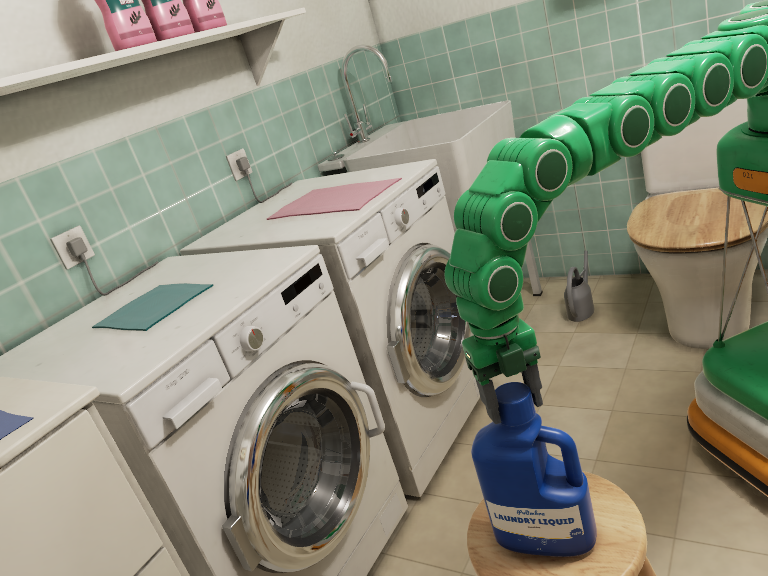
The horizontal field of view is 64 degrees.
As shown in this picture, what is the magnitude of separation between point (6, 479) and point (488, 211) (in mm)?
738

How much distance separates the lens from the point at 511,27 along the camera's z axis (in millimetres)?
2451

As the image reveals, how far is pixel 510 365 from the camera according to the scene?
84.4cm

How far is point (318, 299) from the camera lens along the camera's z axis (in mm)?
1461

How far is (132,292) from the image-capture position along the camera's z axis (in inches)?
60.73

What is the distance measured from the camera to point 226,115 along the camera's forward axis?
198.2 cm

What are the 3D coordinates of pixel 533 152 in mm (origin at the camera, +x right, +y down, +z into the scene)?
(188, -171, 780)

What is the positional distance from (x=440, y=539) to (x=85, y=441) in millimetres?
1048

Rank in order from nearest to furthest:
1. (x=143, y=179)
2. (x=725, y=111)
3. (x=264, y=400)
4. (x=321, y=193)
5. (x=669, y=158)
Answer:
(x=264, y=400) → (x=143, y=179) → (x=321, y=193) → (x=725, y=111) → (x=669, y=158)

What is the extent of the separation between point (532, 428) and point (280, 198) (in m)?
1.361

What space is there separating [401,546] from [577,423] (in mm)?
669

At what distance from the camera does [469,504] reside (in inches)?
69.00

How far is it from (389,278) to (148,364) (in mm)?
750

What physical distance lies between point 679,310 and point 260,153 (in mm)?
1501

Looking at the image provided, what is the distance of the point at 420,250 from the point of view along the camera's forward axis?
178.0cm

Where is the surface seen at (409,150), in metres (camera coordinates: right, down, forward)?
(0.088, -0.473, 2.130)

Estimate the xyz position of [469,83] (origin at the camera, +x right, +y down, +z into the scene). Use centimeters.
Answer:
(36.4, -87.1, 264.0)

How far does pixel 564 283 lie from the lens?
2.801m

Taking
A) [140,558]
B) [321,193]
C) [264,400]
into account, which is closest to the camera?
[140,558]

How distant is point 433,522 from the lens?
68.10 inches

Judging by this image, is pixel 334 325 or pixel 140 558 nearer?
pixel 140 558

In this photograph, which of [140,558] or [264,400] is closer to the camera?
[140,558]

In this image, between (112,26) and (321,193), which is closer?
(112,26)
